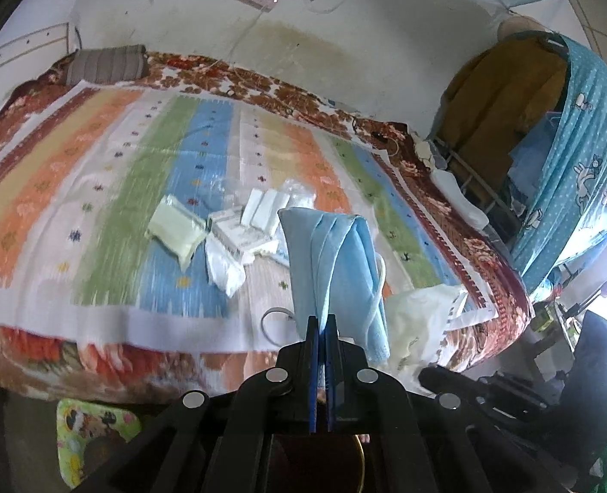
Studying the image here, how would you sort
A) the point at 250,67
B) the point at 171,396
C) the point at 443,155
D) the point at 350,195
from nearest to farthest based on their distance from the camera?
the point at 171,396 → the point at 350,195 → the point at 250,67 → the point at 443,155

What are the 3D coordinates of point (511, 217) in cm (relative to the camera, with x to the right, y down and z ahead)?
(90.1, -14.3, 88.6)

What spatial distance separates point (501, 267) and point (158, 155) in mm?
1110

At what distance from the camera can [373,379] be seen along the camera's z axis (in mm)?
73

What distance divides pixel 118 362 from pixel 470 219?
1.211 metres

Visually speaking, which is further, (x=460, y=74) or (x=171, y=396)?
(x=460, y=74)

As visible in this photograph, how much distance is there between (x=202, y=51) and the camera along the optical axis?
3.011ft

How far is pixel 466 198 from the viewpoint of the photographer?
44.55 inches

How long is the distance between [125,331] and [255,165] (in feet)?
1.574

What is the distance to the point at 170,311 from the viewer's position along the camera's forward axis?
28.9cm

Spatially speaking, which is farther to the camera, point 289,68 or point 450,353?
point 289,68

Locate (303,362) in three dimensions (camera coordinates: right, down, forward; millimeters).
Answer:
(0, 40, 85)

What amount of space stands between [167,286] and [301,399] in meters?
0.302

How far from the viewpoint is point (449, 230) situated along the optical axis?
0.870m

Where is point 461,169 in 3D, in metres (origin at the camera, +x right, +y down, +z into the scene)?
(0.827, -0.423, 1.172)

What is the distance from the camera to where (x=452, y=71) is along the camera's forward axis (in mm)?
1085

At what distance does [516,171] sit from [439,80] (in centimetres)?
71.2

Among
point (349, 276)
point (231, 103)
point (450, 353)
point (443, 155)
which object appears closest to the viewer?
point (349, 276)

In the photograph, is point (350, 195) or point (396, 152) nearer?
point (350, 195)

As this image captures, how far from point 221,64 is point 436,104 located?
1188 millimetres

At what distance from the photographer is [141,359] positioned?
244 mm

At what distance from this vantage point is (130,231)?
0.339 meters

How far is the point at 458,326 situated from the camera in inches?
20.24
